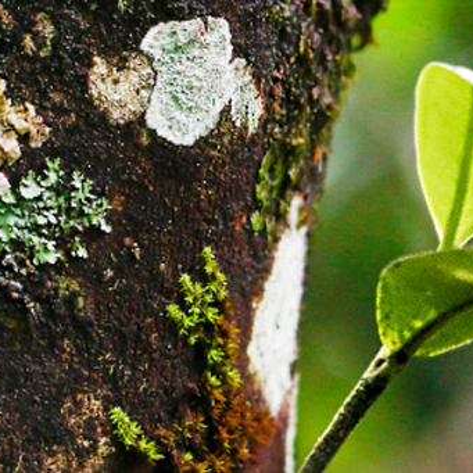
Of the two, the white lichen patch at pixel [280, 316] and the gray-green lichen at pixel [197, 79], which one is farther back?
white lichen patch
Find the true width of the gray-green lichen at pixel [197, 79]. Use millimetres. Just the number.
21
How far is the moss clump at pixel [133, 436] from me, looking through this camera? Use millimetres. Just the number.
198
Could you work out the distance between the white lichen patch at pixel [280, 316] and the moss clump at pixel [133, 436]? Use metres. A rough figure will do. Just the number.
0.06
